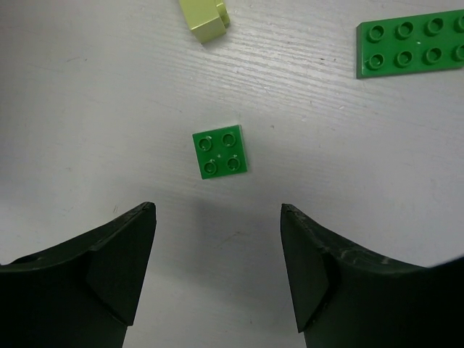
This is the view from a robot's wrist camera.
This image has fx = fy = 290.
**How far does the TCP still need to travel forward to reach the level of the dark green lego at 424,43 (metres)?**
0.088

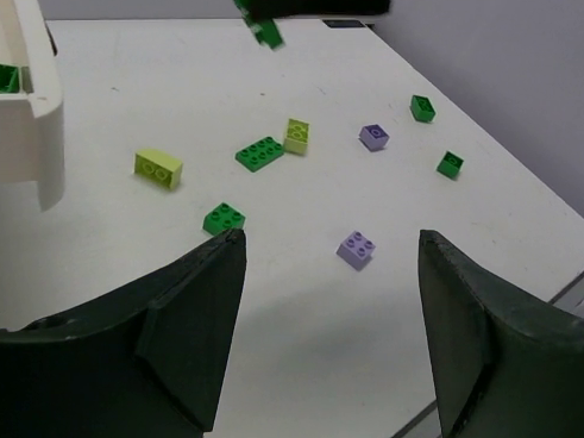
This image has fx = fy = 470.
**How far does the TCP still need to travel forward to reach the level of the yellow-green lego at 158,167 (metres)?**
0.260

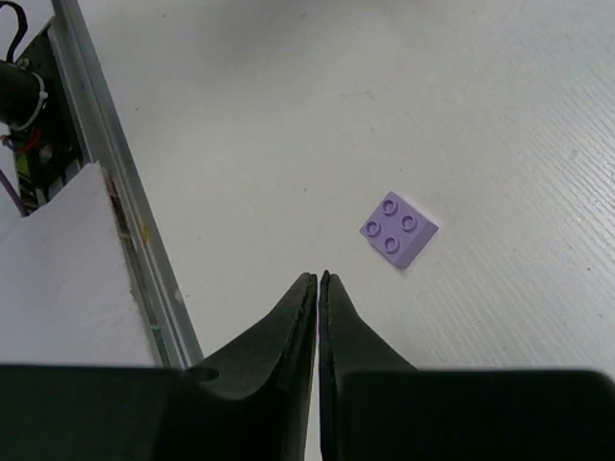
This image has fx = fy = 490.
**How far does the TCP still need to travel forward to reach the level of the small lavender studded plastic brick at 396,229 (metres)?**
0.100

